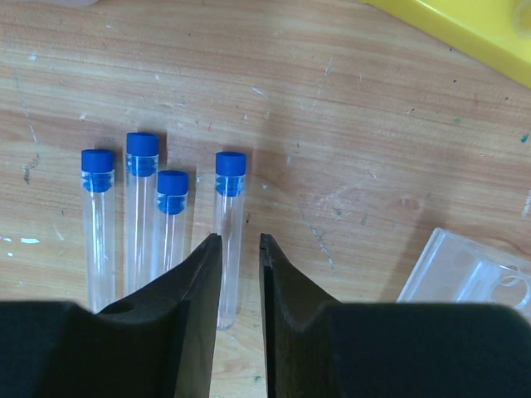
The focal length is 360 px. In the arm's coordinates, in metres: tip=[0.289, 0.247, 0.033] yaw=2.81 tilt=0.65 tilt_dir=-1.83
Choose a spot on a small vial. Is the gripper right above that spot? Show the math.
Small vial: at (98, 157)
Where the gripper would land: (243, 232)
Offset right in the picture ≈ -0.060 m
Offset up in the picture ≈ 0.035 m
Picture right, in the arm's axes = (cos(yaw), sin(yaw)) = (cos(2.81), sin(2.81)) = (-0.946, 0.326)
Picture up, in the arm's axes = (-sin(yaw), cos(yaw)) = (-0.326, -0.946)
Move = offset right · picture right + offset up · picture up = -0.060 · (-0.946, 0.326) + 0.035 · (-0.326, -0.946) = (0.045, -0.053) m
New position = tip + move = (0.289, 0.247) + (0.045, -0.053) = (0.334, 0.194) m
Distance to move = √(0.045² + (-0.053)²) = 0.070 m
Lined up (within 0.02 m)? 0.070 ≥ 0.02, so no
